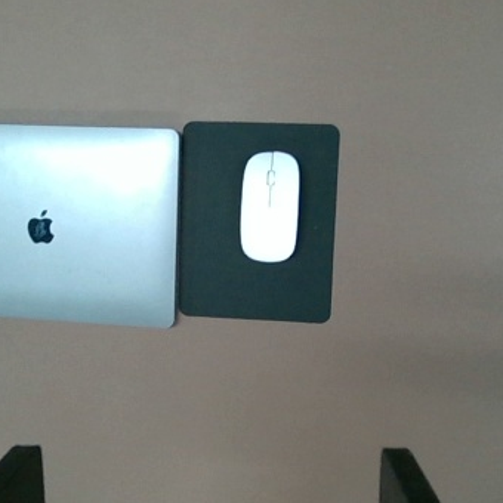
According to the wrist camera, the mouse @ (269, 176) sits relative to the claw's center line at 0.11 meters up.
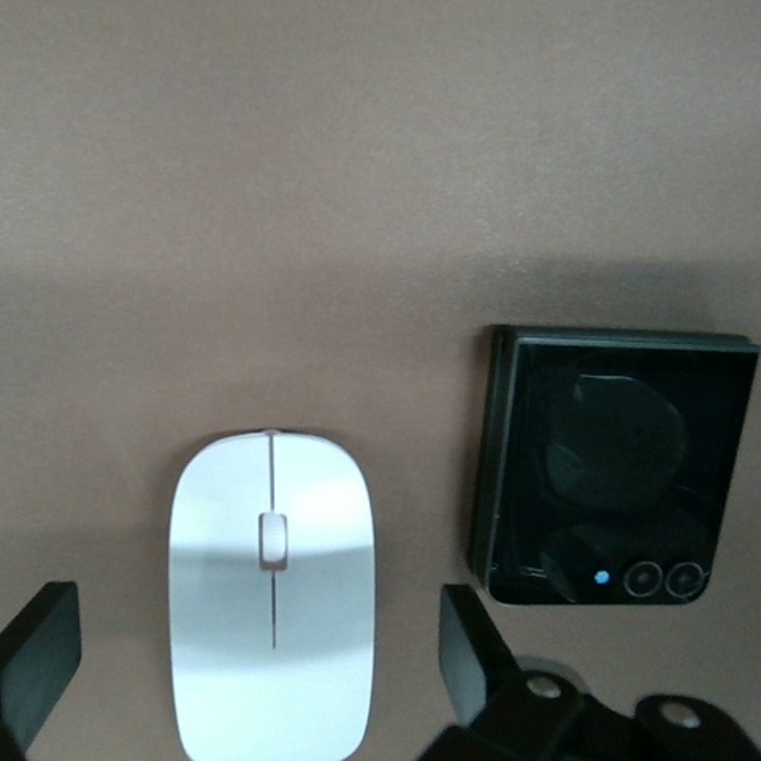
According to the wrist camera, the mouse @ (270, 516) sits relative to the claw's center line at 0.03 meters up.
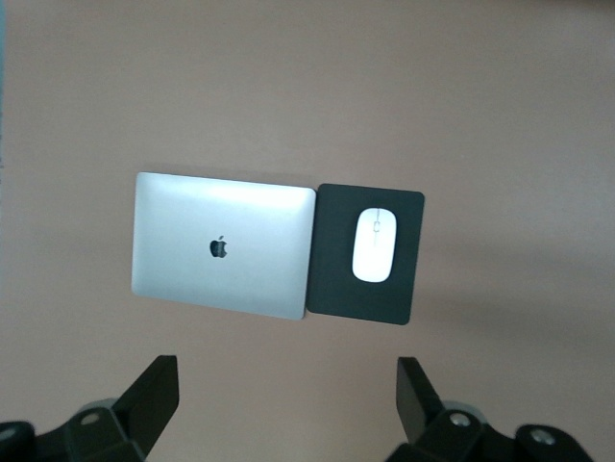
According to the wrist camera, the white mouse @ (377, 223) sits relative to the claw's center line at 0.04 meters up.
